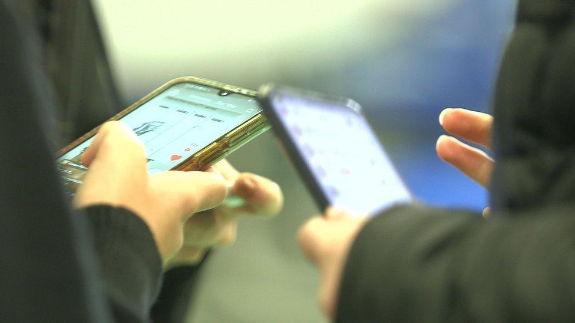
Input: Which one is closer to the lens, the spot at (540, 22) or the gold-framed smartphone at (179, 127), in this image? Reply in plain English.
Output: Of the spot at (540, 22) and the gold-framed smartphone at (179, 127), the one in front from the camera's view is the spot at (540, 22).
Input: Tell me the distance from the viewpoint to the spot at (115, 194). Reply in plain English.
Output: The spot at (115, 194) appears at a camera distance of 22.2 inches.
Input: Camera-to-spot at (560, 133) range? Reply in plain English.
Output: Relative to the camera, the spot at (560, 133) sits at a depth of 18.2 inches.
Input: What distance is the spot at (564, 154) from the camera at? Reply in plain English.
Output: The spot at (564, 154) is at a depth of 18.2 inches.
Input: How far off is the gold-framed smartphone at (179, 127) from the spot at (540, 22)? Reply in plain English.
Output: The 3D distance between the spot at (540, 22) and the gold-framed smartphone at (179, 127) comes to 11.9 inches.
